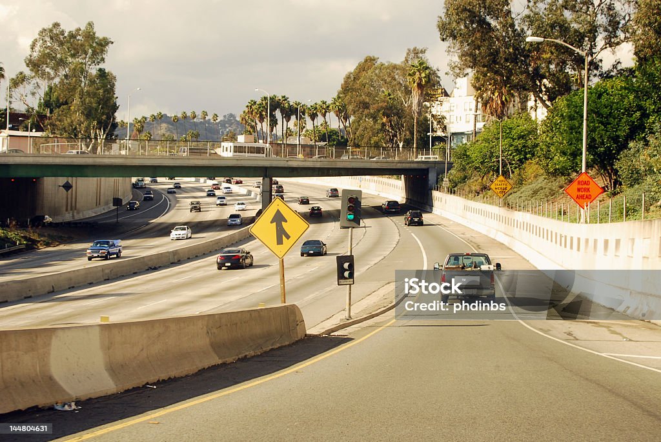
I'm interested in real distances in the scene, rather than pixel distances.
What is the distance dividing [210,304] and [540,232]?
2108cm

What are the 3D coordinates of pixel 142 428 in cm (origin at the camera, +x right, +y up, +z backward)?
(-217, -239, -830)

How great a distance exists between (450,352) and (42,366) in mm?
8689

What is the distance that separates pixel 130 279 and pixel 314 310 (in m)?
21.8

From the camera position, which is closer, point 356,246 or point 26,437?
point 26,437

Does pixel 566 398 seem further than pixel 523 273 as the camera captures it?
No

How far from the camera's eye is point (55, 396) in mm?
9234

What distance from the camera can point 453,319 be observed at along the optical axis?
23.3 meters

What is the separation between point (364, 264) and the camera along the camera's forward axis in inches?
2048

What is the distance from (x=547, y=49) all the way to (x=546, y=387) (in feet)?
210

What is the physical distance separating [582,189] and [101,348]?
2406cm

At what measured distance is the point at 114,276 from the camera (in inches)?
1984

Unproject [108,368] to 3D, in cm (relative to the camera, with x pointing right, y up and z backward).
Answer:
(-317, -210, -1027)

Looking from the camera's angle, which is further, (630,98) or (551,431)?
(630,98)

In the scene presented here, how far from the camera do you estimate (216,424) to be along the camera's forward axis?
27.8ft

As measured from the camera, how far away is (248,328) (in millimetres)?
14523

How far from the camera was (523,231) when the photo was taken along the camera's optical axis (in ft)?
171

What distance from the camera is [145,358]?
1105cm

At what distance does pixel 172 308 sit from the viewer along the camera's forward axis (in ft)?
114

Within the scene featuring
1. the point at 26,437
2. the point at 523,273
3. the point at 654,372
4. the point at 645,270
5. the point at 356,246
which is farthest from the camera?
the point at 356,246

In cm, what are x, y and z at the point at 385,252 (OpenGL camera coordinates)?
(450, -261, -5925)

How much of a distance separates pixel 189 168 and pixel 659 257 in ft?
207

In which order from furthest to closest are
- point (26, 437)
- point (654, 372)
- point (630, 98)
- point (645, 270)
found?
point (630, 98)
point (645, 270)
point (654, 372)
point (26, 437)
